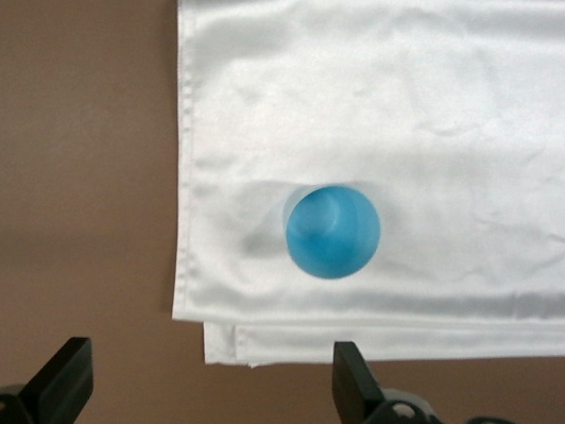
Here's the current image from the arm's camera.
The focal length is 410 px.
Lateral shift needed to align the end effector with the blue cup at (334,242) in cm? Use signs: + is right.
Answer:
8.6
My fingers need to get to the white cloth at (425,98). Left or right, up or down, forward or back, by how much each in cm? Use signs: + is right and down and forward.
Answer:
18.7, -14.3, 23.9
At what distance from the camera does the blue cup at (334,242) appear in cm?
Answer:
32.8
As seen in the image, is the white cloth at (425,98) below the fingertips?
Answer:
no
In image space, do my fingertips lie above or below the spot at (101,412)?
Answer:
above
